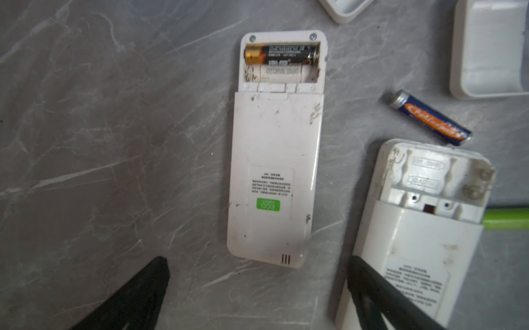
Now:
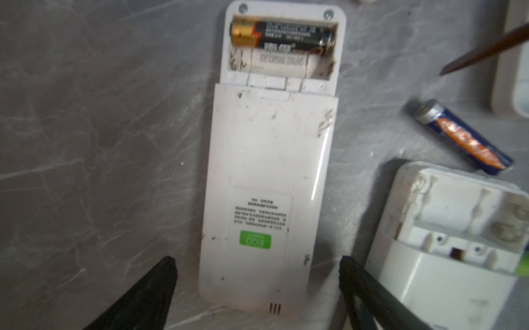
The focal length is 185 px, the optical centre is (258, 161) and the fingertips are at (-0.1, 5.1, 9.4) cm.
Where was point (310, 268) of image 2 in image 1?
[312, 226]
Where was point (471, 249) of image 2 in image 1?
[441, 205]
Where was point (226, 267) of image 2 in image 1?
[247, 227]
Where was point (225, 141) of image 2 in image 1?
[243, 132]
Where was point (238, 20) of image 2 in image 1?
[249, 47]
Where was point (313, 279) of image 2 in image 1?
[318, 241]
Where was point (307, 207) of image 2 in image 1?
[306, 177]
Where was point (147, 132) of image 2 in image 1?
[186, 132]
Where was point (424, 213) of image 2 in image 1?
[404, 180]
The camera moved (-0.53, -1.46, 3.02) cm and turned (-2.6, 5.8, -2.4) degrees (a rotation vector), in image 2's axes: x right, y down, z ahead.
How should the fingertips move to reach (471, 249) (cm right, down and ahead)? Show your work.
In image 1: (441, 205)
Lens distortion: small
Corrected for the turn = (441, 205) rotated by (2.6, -5.8, 2.4) degrees = (404, 199)
Disparity in x = 404 − 471 = -67 px
Pixels from centre = 404 − 258 = 146 px
Depth = (focal length × move right − pixels from centre × move ahead) ÷ disparity = (185 × (-0.53) − 146 × 3.02) ÷ (-67) = (-98.05 − 440.92) ÷ (-67) = -538.97 ÷ (-67) = 8.0 cm
Right of the camera ≈ 9.3 cm
Down from the camera ≈ 3.6 cm
Offset = (right, down, depth) − fingertips = (9.3, 3.6, 8.0) − (-0.1, 5.1, 9.4) = (9.4, -1.5, -1.4) cm
Between the fingers? no
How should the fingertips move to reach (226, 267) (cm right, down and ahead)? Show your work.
In image 1: (247, 227)
Lens distortion: small
Corrected for the turn = (247, 227) rotated by (2.6, -5.8, 2.4) degrees = (226, 217)
Disparity in y = 217 − 267 = -50 px
Pixels from centre = 217 − 161 = 56 px
Depth = (focal length × move down − pixels from centre × move ahead) ÷ disparity = (185 × (-1.46) − 56 × 3.02) ÷ (-50) = (-270.1 − 169.12) ÷ (-50) = -439.22 ÷ (-50) = 8.8 cm
Right of the camera ≈ -1.5 cm
Down from the camera ≈ 4.7 cm
Offset = (right, down, depth) − fingertips = (-1.5, 4.7, 8.8) − (-0.1, 5.1, 9.4) = (-1.4, -0.4, -0.6) cm
Between the fingers? yes
